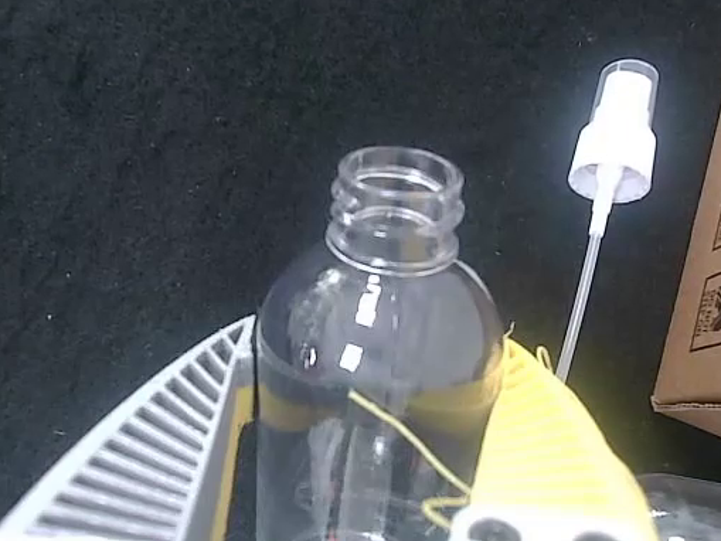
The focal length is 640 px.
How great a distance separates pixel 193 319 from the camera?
18.6cm

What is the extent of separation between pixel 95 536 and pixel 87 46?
175 mm

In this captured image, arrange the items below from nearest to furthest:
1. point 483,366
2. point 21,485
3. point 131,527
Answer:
point 131,527 < point 483,366 < point 21,485

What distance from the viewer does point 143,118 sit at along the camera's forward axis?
202 millimetres

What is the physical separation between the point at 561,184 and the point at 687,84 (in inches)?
2.37

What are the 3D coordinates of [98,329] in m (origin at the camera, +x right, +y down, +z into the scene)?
(-0.075, 0.017, 0.184)

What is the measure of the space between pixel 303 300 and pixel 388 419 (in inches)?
0.94

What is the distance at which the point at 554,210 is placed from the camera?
0.204 meters

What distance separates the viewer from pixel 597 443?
98mm

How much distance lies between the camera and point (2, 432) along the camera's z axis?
17.5 centimetres

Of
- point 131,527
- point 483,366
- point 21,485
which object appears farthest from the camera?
point 21,485

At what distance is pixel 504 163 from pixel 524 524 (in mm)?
146

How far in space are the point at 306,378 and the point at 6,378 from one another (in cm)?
11.8

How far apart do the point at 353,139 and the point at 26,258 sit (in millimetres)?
105

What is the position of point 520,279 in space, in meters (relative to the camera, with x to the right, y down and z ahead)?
(0.048, 0.003, 0.197)

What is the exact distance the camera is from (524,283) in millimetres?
197

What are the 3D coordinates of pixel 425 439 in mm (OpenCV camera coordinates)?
(10, 26, 102)

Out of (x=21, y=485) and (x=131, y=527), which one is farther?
(x=21, y=485)

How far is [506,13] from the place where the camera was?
22.2 cm

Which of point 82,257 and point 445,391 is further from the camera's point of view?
point 82,257

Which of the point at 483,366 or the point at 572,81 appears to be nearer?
the point at 483,366

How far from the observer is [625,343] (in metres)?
0.195

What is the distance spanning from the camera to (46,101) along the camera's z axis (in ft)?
0.658
